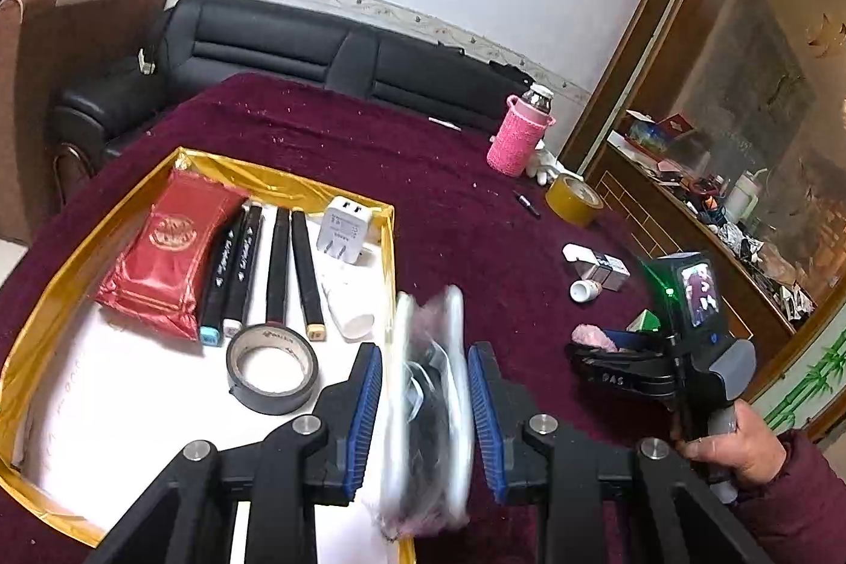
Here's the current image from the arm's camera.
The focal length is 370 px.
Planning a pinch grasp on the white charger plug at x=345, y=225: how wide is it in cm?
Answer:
4.2
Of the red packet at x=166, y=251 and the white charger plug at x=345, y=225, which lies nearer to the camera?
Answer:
red packet
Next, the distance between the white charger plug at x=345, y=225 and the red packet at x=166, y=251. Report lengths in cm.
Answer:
14.8
